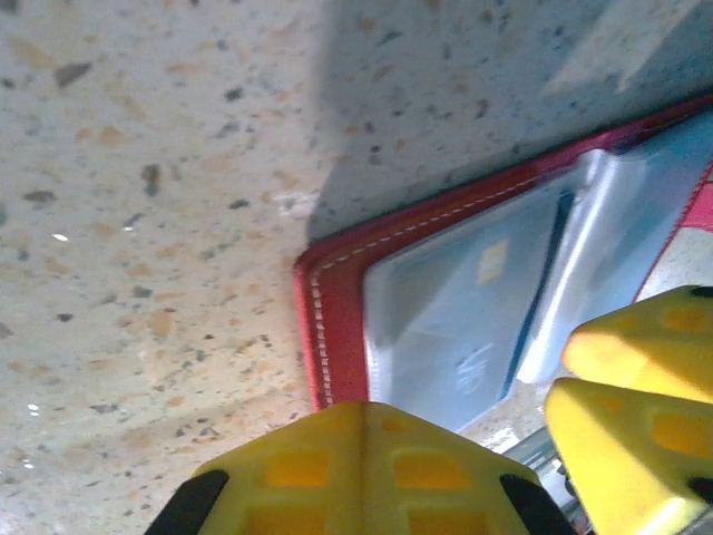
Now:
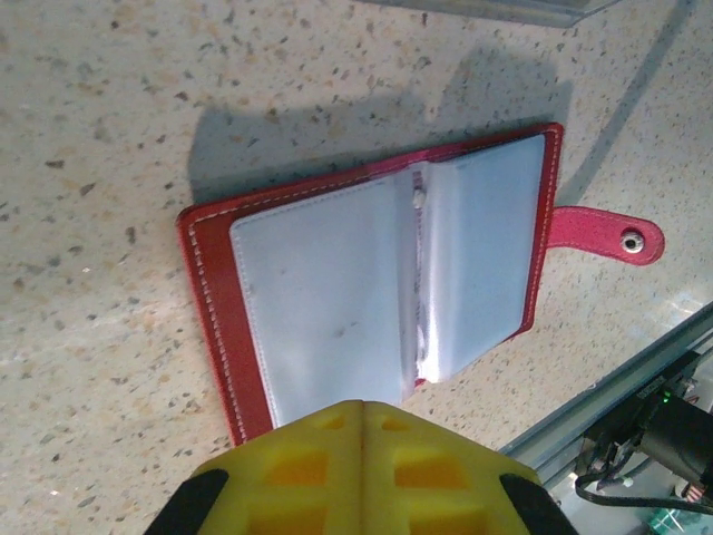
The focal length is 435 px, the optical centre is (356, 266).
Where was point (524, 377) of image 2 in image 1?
hidden
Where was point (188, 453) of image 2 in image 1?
hidden
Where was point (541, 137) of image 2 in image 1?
out of view
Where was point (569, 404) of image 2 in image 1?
hidden
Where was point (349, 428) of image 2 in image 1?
on the gripper
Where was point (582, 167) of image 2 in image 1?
out of view
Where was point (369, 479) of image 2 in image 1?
on the gripper
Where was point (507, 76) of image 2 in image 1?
out of view
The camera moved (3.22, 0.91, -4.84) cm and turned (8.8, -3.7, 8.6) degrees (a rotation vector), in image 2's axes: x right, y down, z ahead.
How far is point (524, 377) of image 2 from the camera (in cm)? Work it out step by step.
Same point in image 1: hidden, so can't triangulate
Depth ~ 25.6 cm
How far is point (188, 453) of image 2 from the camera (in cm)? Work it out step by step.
Same point in image 1: hidden, so can't triangulate
Depth ~ 14.0 cm
